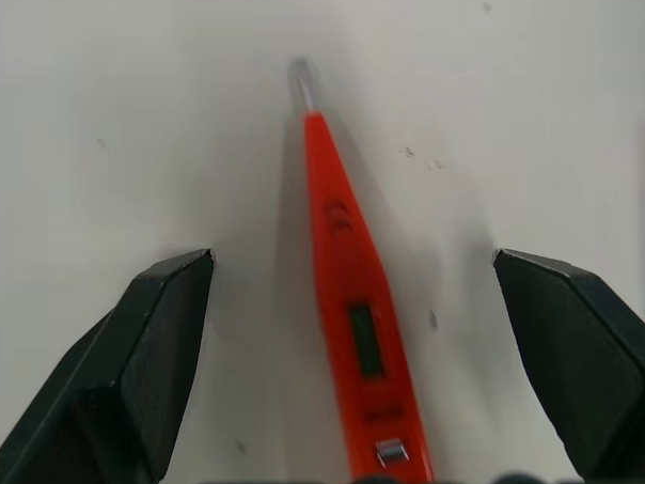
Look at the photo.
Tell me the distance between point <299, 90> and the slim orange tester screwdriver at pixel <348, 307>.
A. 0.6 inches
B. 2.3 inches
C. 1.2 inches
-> B
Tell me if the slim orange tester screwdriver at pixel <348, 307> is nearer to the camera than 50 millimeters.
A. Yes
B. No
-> B
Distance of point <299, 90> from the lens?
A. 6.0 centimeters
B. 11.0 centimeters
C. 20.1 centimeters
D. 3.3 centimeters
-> B
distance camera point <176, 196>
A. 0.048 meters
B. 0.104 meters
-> B
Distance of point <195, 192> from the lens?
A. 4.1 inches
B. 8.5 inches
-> A
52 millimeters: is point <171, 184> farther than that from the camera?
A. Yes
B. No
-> A
